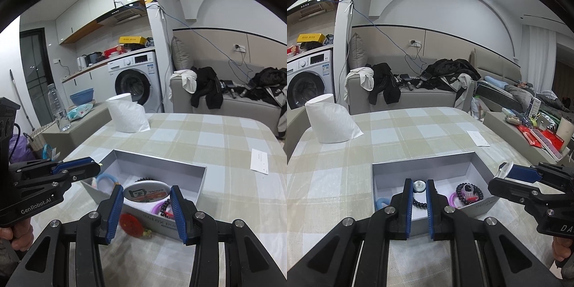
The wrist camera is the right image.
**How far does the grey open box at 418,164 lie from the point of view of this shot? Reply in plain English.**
Its depth is about 21.2 centimeters.

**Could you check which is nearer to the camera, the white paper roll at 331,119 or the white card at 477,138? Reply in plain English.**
Should be the white paper roll.

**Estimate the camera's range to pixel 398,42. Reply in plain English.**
Approximately 140.3 centimeters.

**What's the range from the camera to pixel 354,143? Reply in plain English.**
I'd estimate 31.4 centimeters.

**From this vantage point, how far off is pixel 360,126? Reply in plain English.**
It's 39.1 centimeters away.

